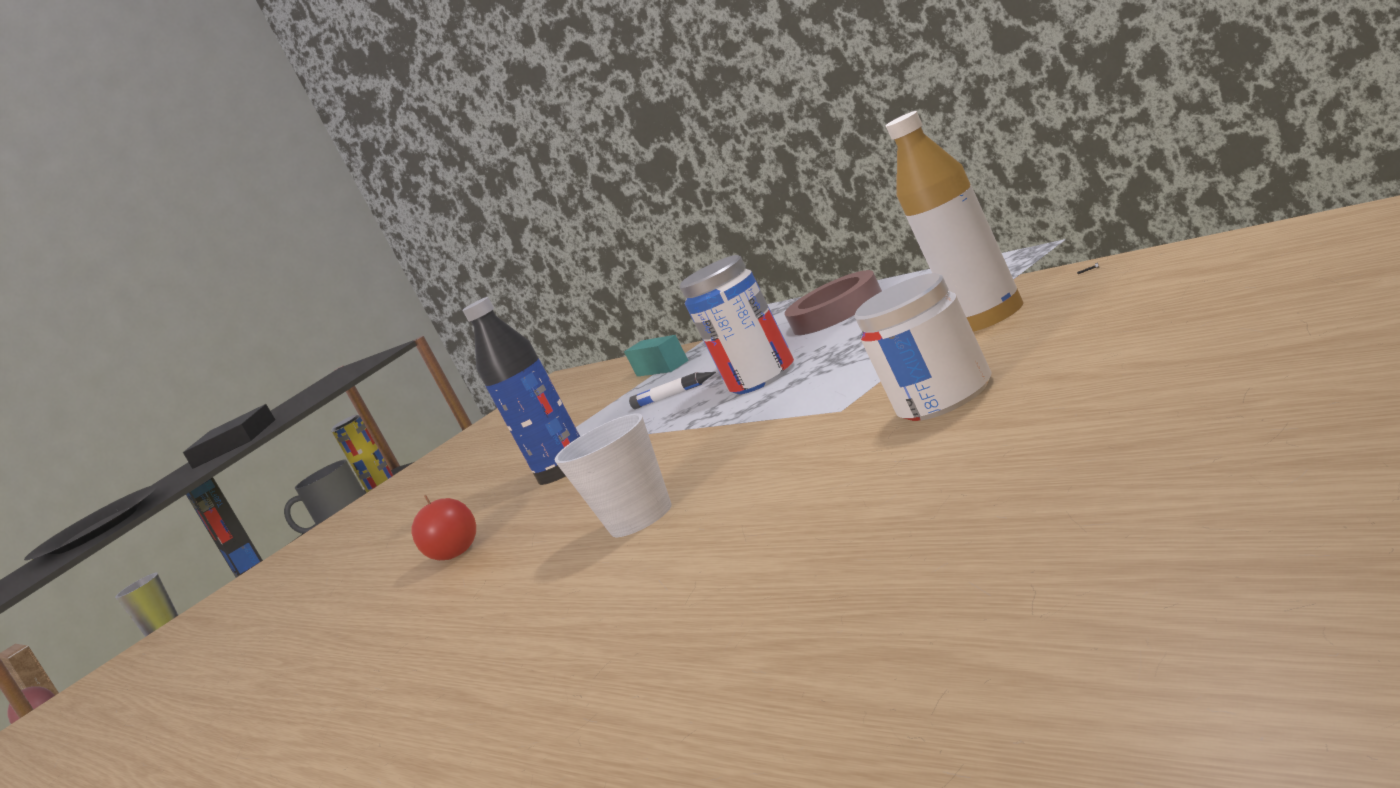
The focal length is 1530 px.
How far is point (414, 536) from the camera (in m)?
1.50
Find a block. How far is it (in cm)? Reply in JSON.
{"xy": [656, 356], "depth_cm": 184.6}
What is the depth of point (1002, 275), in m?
1.38
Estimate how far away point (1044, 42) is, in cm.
375.2
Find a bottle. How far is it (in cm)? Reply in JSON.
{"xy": [951, 226], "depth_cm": 135.9}
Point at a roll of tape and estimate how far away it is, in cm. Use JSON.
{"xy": [836, 309], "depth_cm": 166.3}
